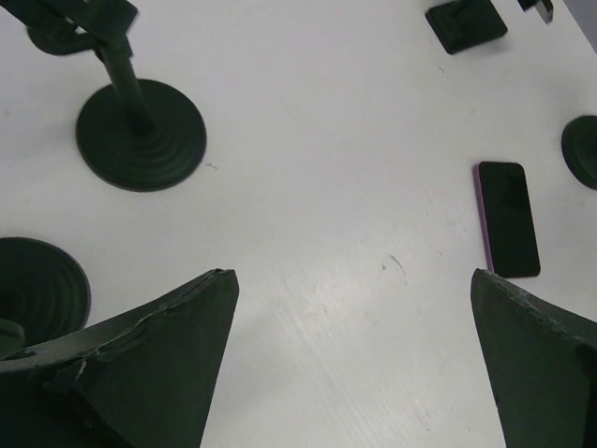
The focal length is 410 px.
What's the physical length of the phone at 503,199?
My estimate is 14 centimeters.
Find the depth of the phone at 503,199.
It's about 50 centimeters away.
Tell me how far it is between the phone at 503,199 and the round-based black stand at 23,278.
~49 centimeters
